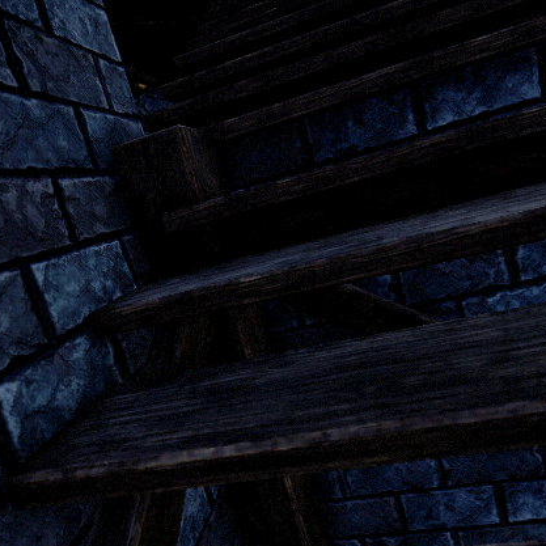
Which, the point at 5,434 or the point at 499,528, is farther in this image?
the point at 499,528

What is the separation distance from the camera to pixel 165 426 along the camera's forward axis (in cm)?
77

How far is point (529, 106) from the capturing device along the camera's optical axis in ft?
4.15

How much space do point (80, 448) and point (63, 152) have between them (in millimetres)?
720

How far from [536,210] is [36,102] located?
114 centimetres

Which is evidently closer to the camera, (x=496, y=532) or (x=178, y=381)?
(x=178, y=381)

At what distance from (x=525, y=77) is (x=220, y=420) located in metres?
1.32

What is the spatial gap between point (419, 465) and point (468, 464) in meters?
0.18

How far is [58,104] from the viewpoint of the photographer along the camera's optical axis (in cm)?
110

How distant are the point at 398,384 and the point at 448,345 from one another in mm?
149

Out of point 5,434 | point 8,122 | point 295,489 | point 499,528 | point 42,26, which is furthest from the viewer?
point 499,528

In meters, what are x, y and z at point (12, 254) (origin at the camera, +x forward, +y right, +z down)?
(0.86, -0.53, -0.04)

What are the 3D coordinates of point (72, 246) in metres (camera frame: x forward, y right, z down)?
(1.03, -0.49, -0.07)

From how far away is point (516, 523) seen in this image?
5.29 ft

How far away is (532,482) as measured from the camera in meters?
1.56

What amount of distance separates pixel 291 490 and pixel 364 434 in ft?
3.31

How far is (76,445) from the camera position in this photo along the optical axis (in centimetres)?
79

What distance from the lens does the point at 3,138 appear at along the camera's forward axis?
0.90 meters

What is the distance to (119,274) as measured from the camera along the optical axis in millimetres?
1194

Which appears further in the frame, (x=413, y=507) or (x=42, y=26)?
(x=413, y=507)

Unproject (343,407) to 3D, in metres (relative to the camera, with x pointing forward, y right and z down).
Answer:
(0.66, 0.11, 0.21)

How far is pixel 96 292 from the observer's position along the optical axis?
3.55 ft

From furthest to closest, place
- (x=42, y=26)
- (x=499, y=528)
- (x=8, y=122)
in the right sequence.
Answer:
(x=499, y=528) > (x=42, y=26) > (x=8, y=122)
